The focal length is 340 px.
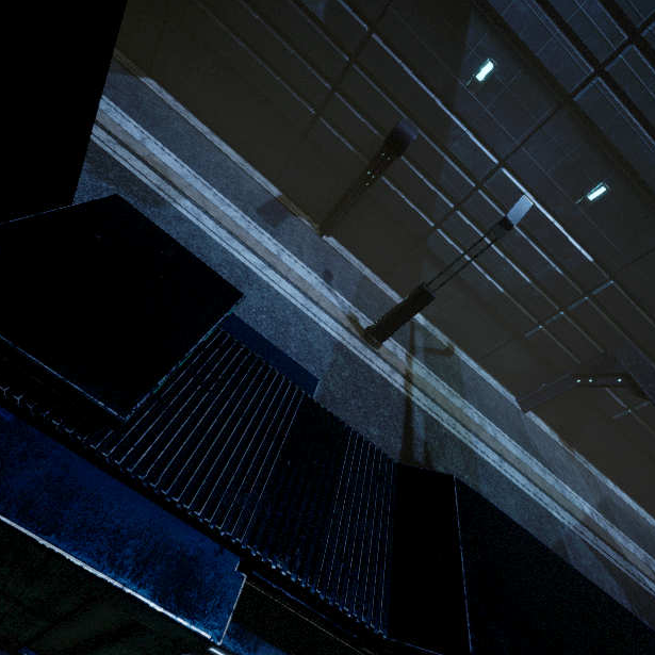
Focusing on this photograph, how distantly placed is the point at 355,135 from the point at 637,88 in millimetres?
8276

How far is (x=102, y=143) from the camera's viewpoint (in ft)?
28.0

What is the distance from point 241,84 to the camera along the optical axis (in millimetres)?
12180

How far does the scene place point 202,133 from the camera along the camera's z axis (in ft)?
41.1

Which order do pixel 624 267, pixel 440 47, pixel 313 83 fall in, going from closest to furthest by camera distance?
pixel 440 47
pixel 313 83
pixel 624 267

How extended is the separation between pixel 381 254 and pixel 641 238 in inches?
354

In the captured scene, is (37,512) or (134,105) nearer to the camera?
(37,512)

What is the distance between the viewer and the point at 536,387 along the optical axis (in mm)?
15937

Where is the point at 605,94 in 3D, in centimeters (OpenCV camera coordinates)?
(822, -690, 1003)

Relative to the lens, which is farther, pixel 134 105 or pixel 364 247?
pixel 364 247

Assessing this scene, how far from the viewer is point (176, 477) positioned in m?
1.65

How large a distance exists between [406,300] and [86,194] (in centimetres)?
808

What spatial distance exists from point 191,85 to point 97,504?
1535 cm

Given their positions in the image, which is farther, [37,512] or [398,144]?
[398,144]

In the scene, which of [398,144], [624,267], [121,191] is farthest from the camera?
[624,267]

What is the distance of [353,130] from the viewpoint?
1196cm

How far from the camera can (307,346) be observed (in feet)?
28.6

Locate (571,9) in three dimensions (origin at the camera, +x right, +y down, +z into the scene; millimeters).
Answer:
(6702, -8756, 9277)

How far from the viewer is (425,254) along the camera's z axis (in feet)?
45.5

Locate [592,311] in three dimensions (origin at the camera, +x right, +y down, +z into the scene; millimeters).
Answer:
(10357, -640, 13374)

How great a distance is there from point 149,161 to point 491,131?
10718mm

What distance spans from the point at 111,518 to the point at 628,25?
49.4 feet

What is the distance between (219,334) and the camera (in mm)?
2369
